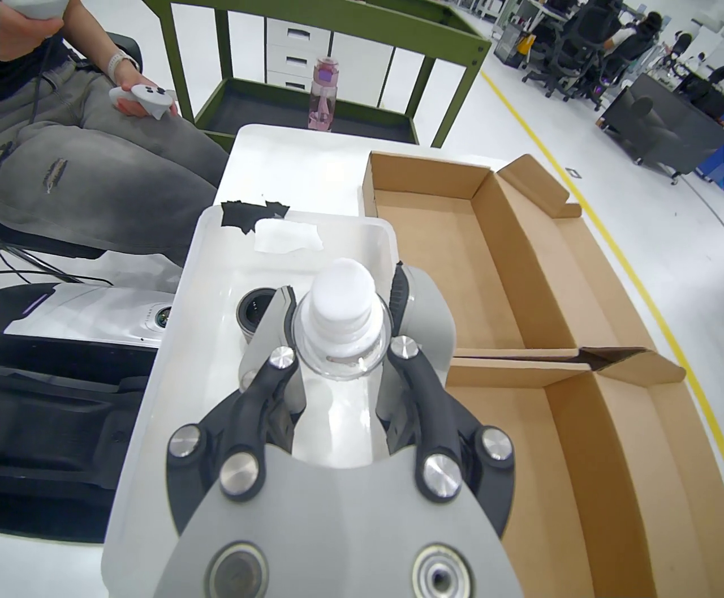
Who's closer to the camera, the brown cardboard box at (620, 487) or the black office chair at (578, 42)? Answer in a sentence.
The brown cardboard box is the nearer one.
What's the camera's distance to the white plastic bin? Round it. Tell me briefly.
Approximately 29 centimetres.
